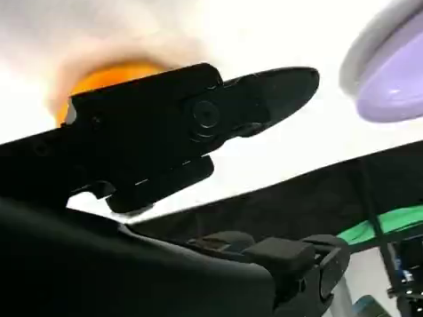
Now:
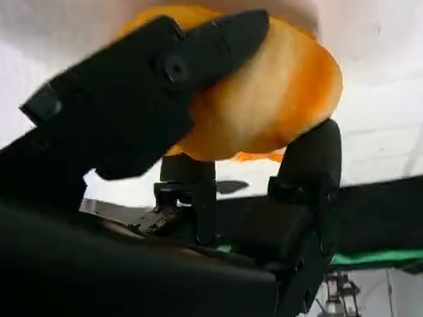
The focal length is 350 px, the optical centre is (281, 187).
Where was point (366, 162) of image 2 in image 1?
[252, 170]
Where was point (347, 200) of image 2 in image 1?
[242, 212]
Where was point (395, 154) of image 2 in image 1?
[273, 161]
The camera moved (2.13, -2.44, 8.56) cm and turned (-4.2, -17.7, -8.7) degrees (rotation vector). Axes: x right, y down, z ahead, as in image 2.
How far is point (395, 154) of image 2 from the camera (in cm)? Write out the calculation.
Match in image 1: (273, 161)
Lens distortion: small
Without the rotation = (273, 161) rotated by (4.2, 17.7, 8.7) degrees = (390, 141)
Disparity in y = 141 − 154 = -13 px
Pixels from centre = 141 − 187 = -46 px
Depth = (focal length × move down − pixels from centre × move ahead) ÷ disparity = (350 × (-2.44) − (-46) × 8.56) ÷ (-13) = (-854 − (-393.76)) ÷ (-13) = -460.24 ÷ (-13) = 35.4 cm
